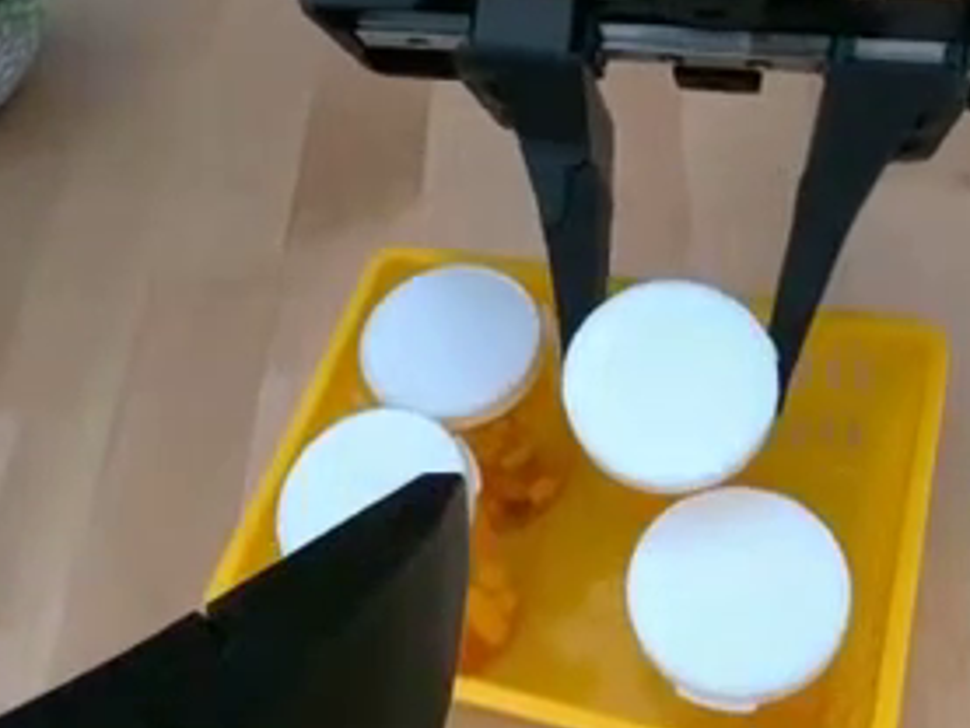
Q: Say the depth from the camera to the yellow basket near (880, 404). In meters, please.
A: 0.288 meters
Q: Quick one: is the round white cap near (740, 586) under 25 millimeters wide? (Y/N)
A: N
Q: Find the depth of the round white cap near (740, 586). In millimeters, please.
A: 227 millimeters
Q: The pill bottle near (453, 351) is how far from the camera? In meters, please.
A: 0.270 meters
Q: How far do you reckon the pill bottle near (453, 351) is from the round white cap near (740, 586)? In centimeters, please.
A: 8.9 centimeters
